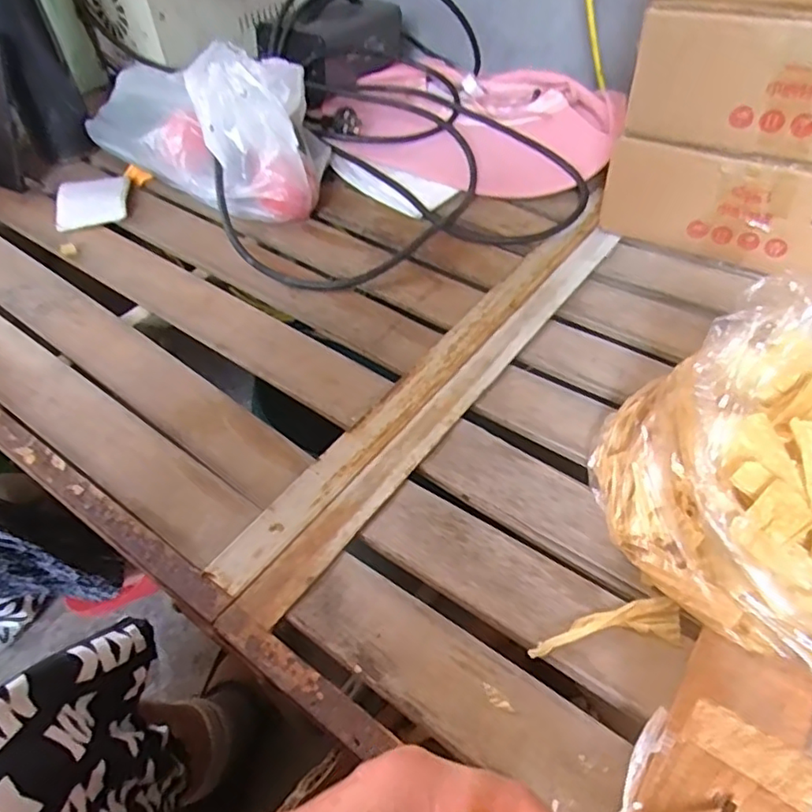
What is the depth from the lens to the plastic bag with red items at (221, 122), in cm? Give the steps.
Edges: (89, 137), (315, 137)
True size across the line of sight ≈ 25.4 cm
Apparent size = 315 − 89 = 226 px
Focal length ≈ 620 px
Distance = focal length × true size / apparent size = 620 × 25.4 / 226 = 69.7 cm
